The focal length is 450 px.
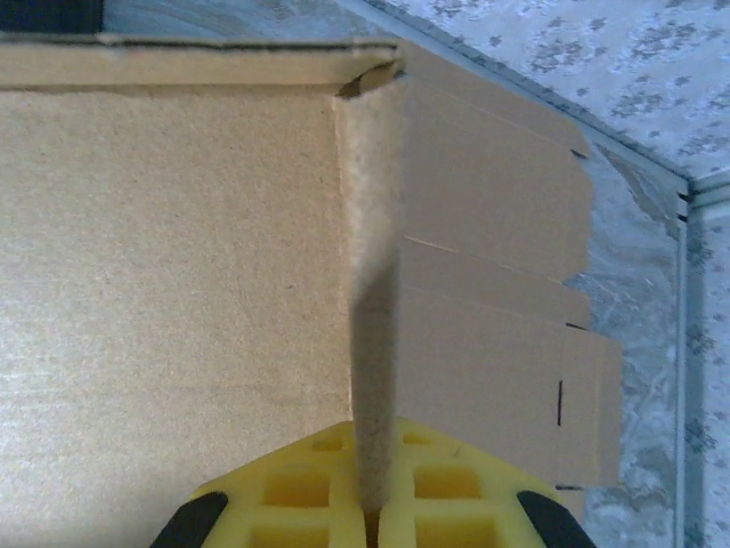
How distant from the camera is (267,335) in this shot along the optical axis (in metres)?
0.137

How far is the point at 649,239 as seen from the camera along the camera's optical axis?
495 mm

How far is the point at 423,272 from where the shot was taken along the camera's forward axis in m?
0.364

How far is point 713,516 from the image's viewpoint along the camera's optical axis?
487mm

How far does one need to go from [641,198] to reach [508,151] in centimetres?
19.5

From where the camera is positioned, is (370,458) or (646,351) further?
(646,351)

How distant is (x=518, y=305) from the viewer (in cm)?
40.1

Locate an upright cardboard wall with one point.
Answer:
(374, 338)

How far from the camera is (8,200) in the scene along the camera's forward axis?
11.9cm

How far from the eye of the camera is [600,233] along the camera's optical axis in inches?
18.20

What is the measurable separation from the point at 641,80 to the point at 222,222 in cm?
47.1

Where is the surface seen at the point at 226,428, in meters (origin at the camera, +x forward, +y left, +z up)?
(0.139, 0.044, -0.048)

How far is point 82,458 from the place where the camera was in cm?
13.4

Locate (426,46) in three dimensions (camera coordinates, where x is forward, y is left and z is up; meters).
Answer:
(0.413, -0.055, 0.213)

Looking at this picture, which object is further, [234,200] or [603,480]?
[603,480]

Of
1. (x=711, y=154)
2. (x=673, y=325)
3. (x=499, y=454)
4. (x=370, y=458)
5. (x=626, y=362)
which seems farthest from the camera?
(x=711, y=154)

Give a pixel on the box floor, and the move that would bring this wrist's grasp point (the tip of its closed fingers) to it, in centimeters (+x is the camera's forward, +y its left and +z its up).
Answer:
[171,285], offset (3.7, 5.8, 3.2)

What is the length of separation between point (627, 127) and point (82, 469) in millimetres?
578

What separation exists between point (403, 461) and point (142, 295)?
0.312 feet
